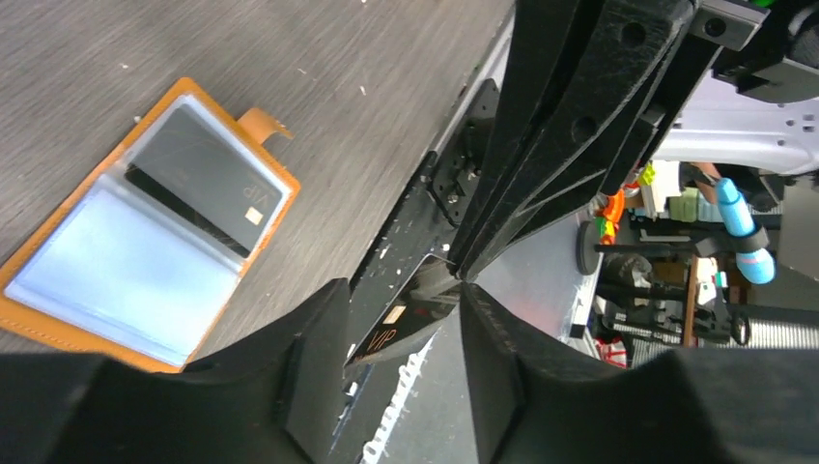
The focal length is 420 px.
1. Is the orange card holder @ (121, 277) less than 69 mm from where the fingers end?
no
